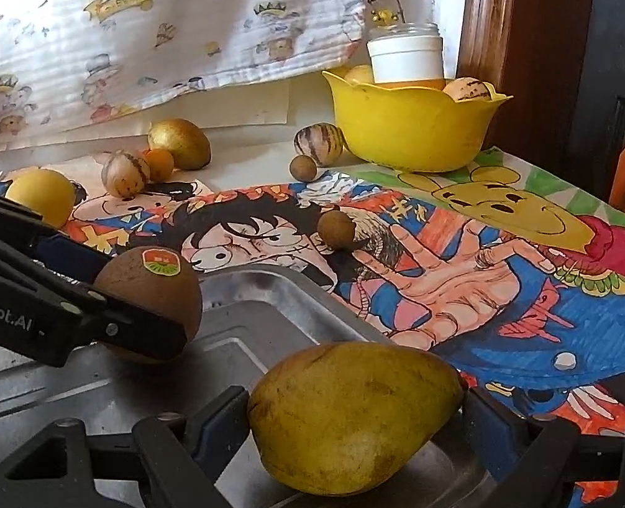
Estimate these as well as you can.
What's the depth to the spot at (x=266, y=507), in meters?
0.151 meters
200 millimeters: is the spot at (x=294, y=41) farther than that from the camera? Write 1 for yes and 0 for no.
1
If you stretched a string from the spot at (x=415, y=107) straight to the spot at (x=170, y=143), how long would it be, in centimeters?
25.6 centimeters
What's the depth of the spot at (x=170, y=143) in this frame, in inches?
18.6 inches
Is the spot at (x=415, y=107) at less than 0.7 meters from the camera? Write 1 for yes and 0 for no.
1
